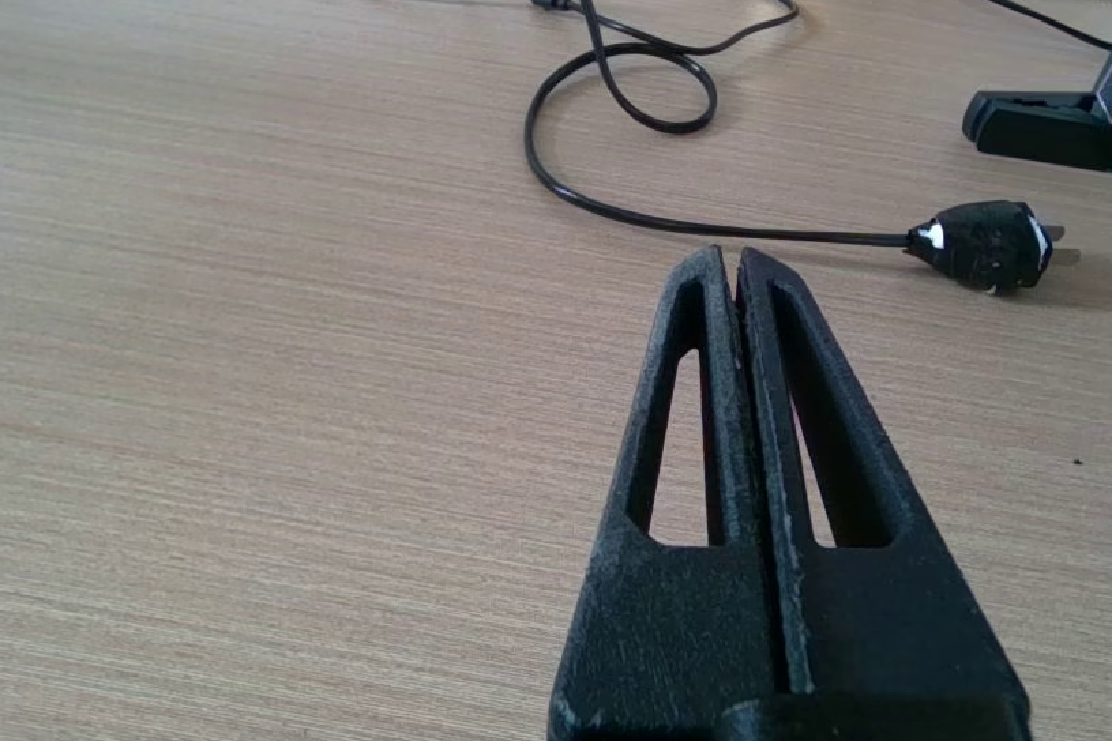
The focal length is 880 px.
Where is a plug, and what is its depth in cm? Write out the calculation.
Pixel: (984, 240)
Edges: (915, 256), (1057, 239)
Apparent size = sqrt((1057 - 915)^2 + (256 - 239)^2) = 143 px
Real size: about 5.0 cm
Distance from the camera = focal length * real size / apparent size = 880 * 5.0 / 143 = 30.8 cm
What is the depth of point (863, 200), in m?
0.35
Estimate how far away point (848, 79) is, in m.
0.43
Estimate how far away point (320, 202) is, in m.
0.31
